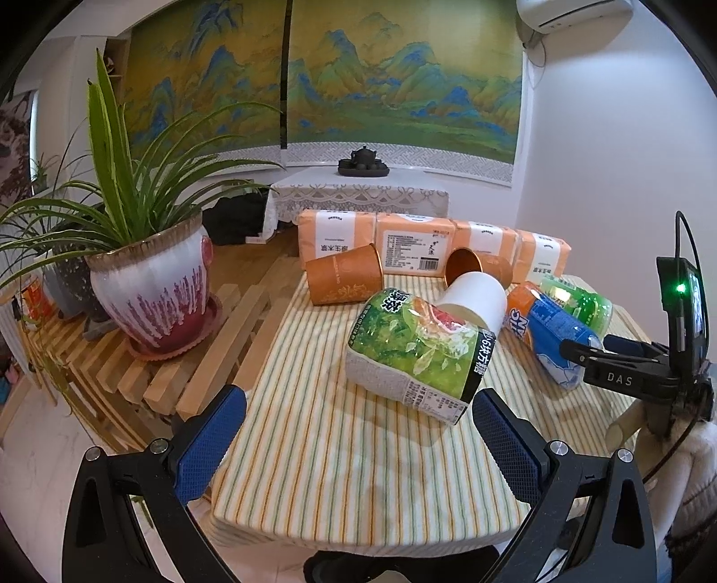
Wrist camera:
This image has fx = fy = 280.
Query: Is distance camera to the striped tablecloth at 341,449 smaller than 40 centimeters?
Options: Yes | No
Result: Yes
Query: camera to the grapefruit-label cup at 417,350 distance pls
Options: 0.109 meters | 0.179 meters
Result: 0.179 meters
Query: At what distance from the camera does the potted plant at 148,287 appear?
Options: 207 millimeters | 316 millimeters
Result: 207 millimeters
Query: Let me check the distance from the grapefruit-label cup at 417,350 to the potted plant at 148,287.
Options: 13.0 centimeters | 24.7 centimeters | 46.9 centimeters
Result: 24.7 centimeters
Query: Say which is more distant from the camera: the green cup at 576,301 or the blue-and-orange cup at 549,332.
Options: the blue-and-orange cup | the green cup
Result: the green cup
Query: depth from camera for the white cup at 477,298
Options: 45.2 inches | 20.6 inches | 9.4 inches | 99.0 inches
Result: 9.4 inches
